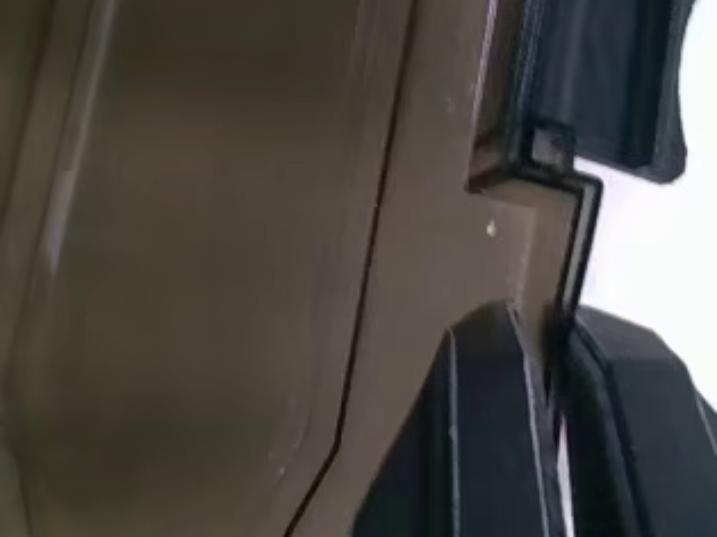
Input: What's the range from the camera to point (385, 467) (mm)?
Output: 73 mm.
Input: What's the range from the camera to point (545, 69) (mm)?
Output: 95 mm.
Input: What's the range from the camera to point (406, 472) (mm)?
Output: 70 mm.
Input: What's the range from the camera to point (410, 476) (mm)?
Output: 69 mm.
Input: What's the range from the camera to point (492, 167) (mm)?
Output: 99 mm.
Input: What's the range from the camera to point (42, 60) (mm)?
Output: 115 mm.
